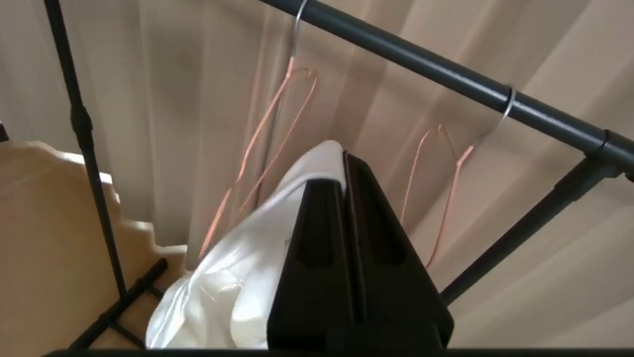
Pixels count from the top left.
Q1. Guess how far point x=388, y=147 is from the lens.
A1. About 24.7 in.

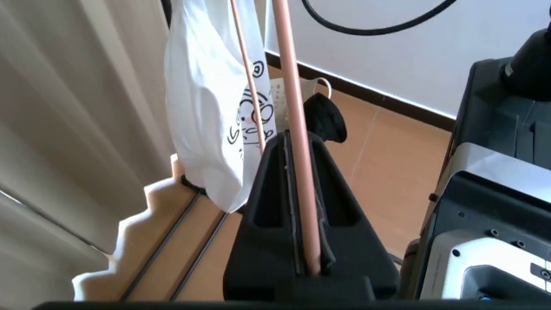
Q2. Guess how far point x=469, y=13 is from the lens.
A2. About 43.2 in.

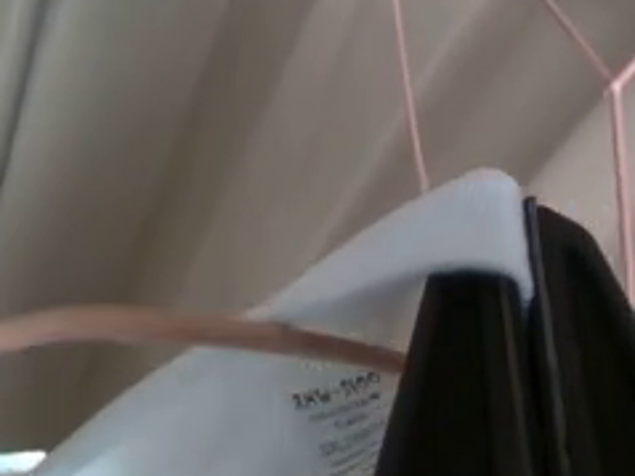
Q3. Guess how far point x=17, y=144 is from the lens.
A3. About 32.6 in.

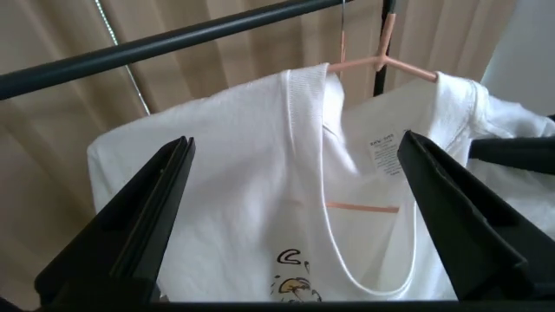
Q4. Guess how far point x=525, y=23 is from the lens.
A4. About 33.7 in.

